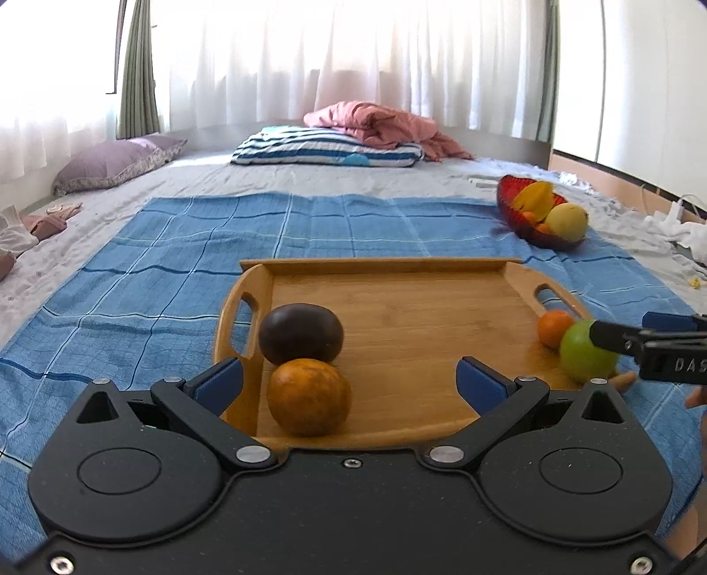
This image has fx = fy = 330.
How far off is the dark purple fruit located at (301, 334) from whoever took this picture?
22.3 cm
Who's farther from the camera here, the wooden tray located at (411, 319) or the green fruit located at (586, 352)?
the wooden tray
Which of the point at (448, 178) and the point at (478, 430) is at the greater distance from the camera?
the point at (448, 178)
